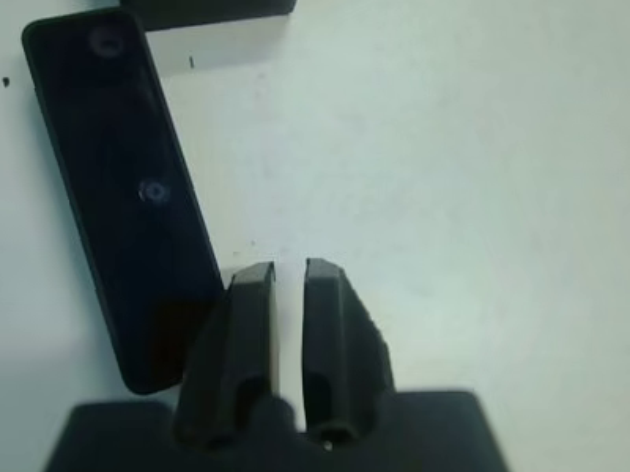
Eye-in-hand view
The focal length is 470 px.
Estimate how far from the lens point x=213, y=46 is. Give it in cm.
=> Approx. 13.8 centimetres.
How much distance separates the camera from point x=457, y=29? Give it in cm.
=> Approx. 16.2 centimetres.
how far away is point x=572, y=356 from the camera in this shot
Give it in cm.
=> Approx. 14.9 centimetres.
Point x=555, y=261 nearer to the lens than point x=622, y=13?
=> Yes.
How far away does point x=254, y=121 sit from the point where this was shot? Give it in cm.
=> Approx. 13.7 centimetres.
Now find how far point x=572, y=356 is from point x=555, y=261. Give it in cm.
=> Approx. 3.0 centimetres.
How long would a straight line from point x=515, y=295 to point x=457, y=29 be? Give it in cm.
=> Approx. 8.7 centimetres.
